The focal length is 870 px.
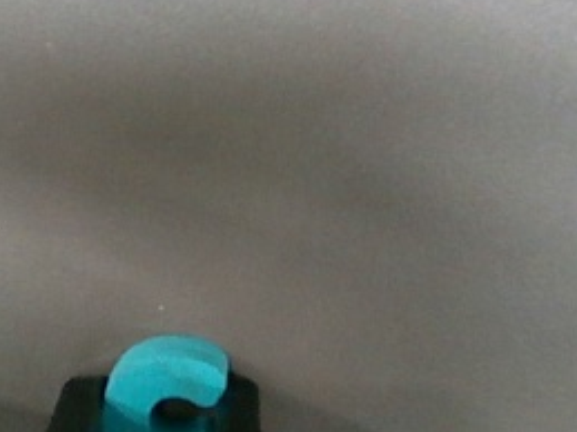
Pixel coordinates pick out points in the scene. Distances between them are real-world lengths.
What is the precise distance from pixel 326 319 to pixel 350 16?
0.178ft

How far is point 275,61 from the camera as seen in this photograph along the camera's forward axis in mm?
145

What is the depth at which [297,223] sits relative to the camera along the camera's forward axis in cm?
15.4

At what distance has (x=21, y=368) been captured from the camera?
15.8cm

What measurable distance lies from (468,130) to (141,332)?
68 millimetres

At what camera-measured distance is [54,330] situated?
157mm

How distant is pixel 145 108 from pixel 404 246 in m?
0.052

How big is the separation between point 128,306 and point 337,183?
43 mm

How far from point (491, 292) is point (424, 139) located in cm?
3.1

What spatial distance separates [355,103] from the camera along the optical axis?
0.485 feet

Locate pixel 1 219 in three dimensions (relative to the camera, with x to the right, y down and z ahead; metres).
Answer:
(-0.051, 0.001, 0.149)

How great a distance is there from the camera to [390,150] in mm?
151

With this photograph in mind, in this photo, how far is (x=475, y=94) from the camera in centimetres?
14.9

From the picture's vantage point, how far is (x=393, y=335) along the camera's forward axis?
0.531 feet

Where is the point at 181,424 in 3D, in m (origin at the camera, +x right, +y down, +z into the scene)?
(-0.019, 0.037, 0.159)

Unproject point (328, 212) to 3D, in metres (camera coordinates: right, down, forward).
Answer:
(0.007, -0.001, 0.154)

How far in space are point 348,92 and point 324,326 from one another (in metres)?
0.043

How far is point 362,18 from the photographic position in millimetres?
144
